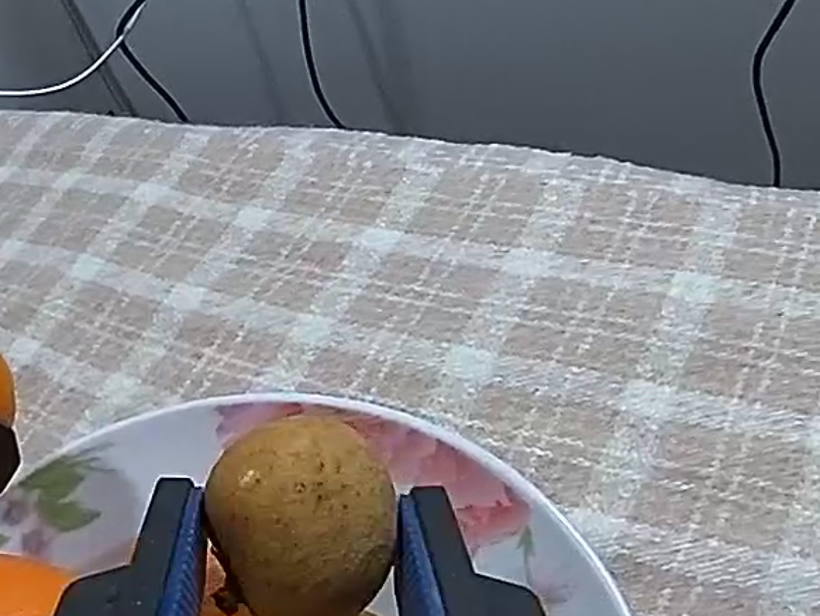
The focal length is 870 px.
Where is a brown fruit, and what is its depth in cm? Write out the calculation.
Pixel: (302, 503)
Edges: (222, 564), (391, 480)
Span in pixels = √((391 - 222)² + (564 - 480)²) = 189 px
Real span ≈ 2.5 cm
Depth = focal length · real span / span in pixels = 870 · 2.5 / 189 = 11.5 cm
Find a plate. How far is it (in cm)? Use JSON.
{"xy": [75, 509], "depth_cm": 20.1}
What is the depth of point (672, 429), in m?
0.19
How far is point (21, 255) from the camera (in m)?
0.33
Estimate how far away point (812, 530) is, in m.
0.16
